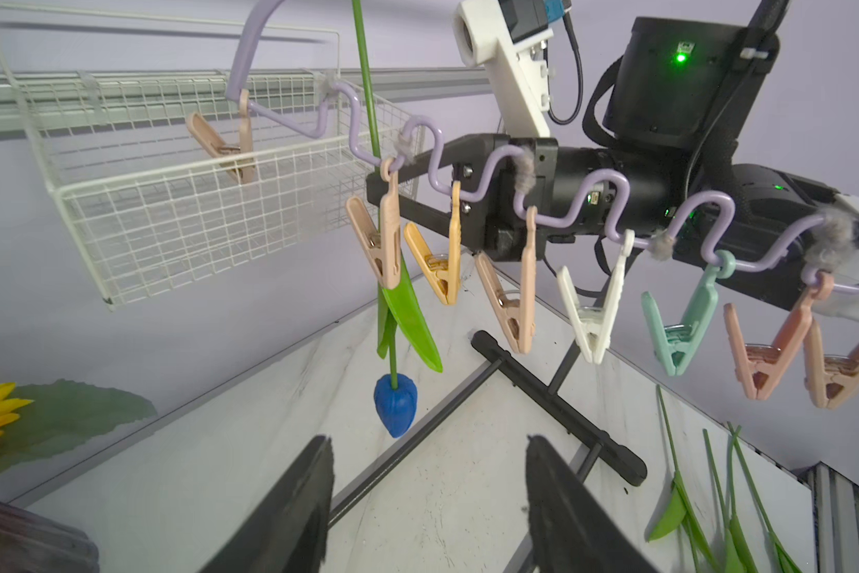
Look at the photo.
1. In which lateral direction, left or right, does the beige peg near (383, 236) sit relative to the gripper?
left
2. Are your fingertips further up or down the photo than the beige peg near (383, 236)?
down
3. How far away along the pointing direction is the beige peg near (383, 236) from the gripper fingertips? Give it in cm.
13.4
